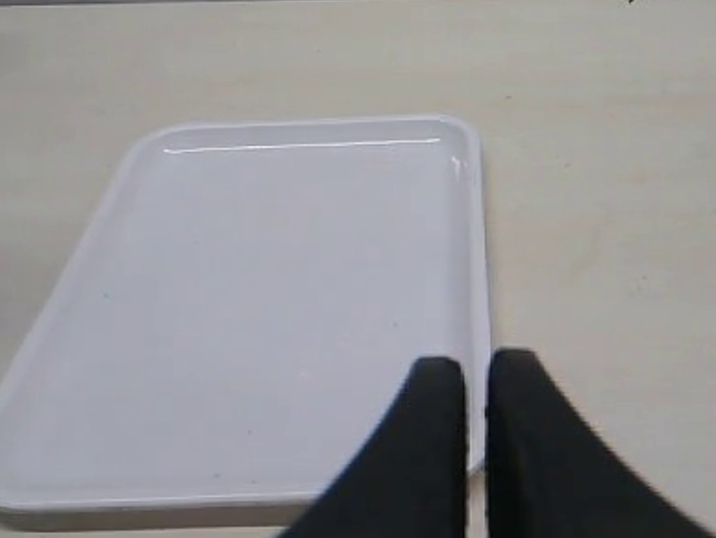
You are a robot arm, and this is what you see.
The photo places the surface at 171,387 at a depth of 0.392 meters.
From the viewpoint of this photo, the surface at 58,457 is 0.368 meters away.
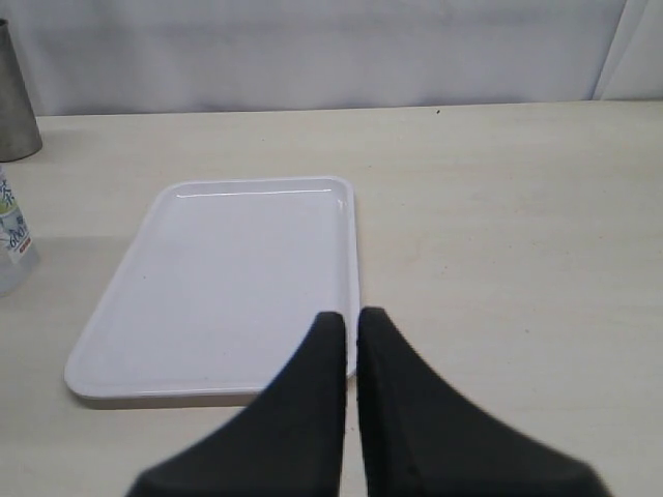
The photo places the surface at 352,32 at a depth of 0.669 meters.
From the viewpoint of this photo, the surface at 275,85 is 0.714 meters away.
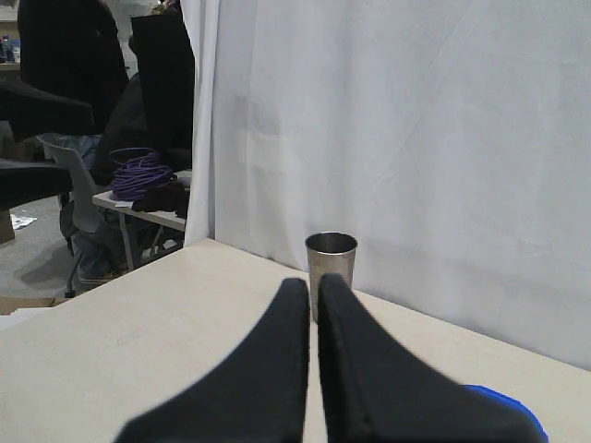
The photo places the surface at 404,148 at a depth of 0.759 meters.
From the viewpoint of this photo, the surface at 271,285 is 0.898 meters away.
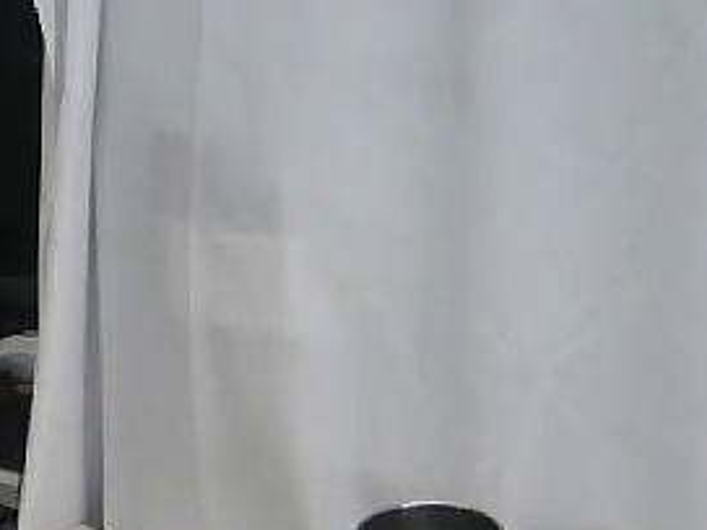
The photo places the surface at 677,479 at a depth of 0.780 meters.
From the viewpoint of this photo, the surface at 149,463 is 1.025 meters away.
